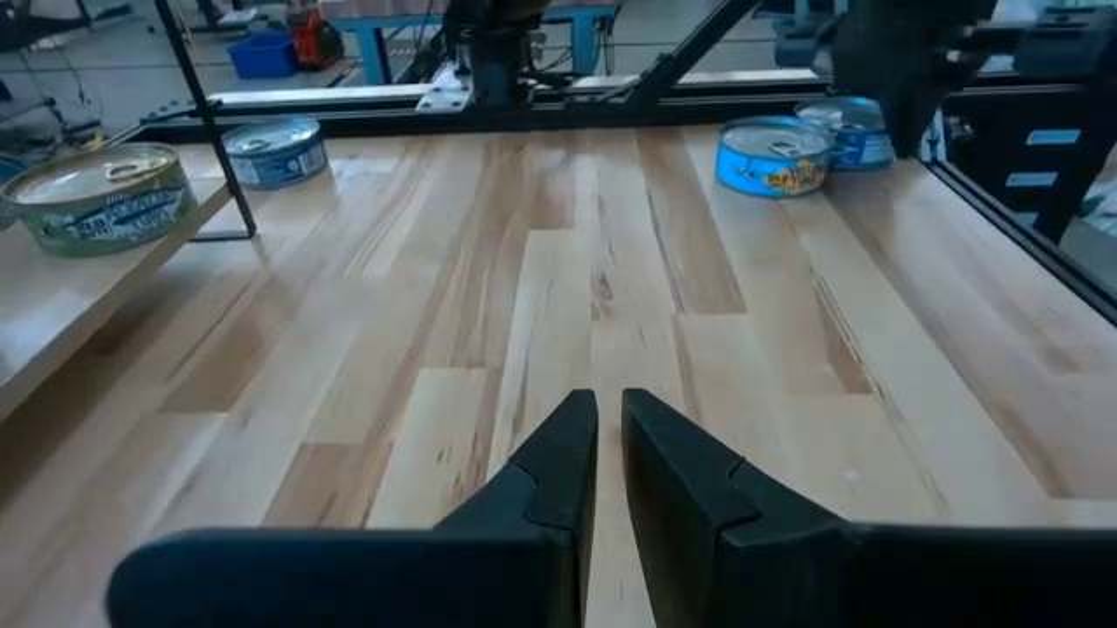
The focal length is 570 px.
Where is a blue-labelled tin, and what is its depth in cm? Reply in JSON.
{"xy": [774, 147], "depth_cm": 41.9}
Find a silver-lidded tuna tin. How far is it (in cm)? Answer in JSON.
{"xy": [847, 114], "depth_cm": 46.6}
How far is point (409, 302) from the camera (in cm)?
34.0
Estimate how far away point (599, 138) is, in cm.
53.9
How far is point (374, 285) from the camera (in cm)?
35.8
